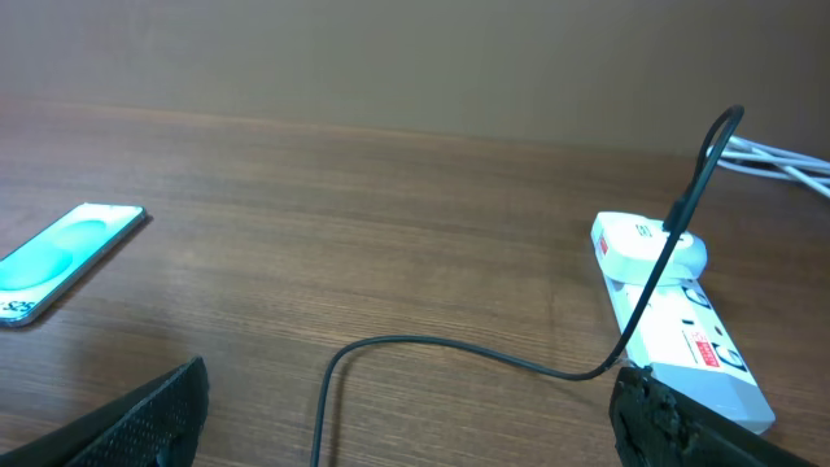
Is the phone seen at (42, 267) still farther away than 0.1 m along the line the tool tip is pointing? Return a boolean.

true

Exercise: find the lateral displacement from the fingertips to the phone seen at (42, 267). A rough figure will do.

left: 29 cm

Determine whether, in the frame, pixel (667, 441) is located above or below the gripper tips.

below

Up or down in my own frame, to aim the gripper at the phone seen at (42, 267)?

down

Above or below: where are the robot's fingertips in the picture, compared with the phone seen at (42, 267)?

below

